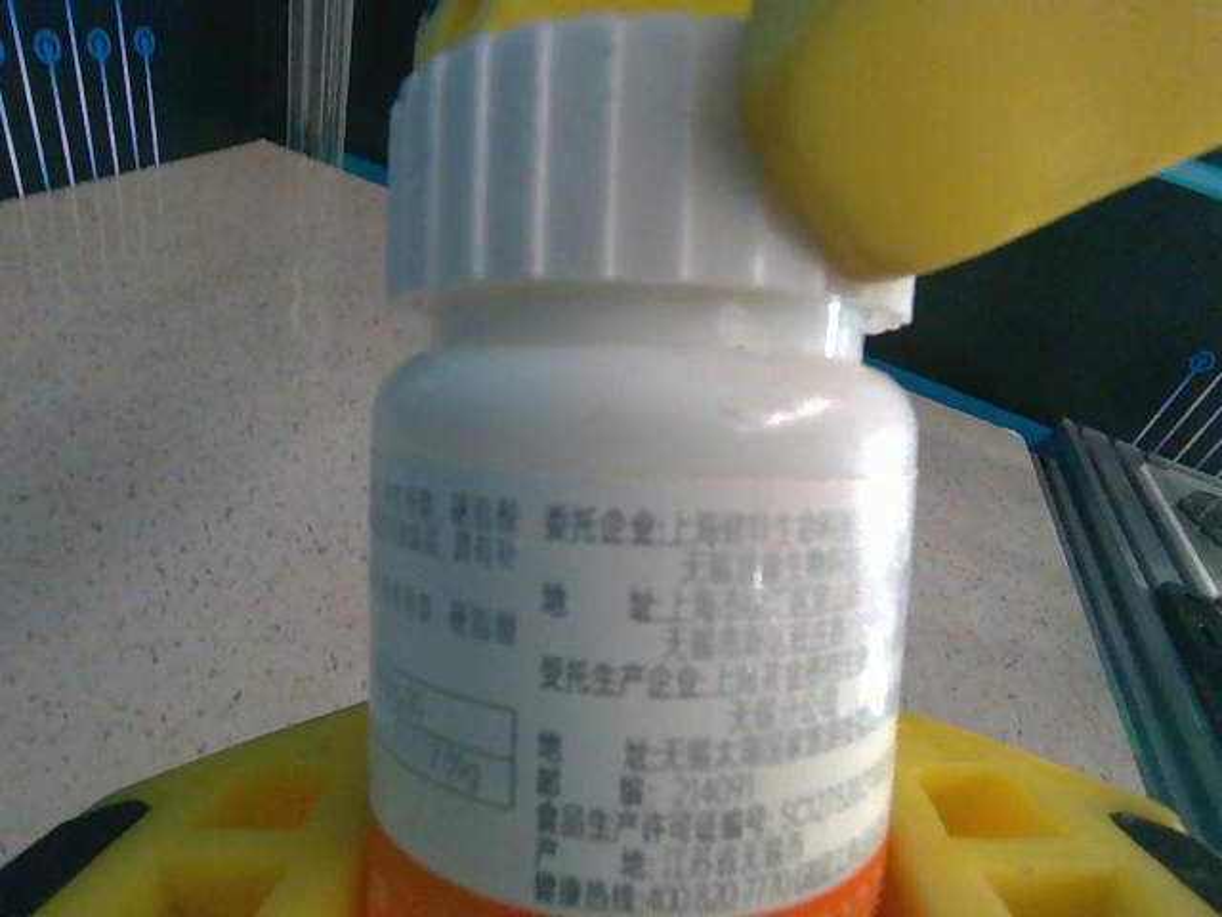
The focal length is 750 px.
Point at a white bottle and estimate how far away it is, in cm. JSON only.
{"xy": [640, 575], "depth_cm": 4.7}
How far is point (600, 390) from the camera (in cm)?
4.7
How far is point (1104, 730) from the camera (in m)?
0.352
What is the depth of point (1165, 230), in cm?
54.8
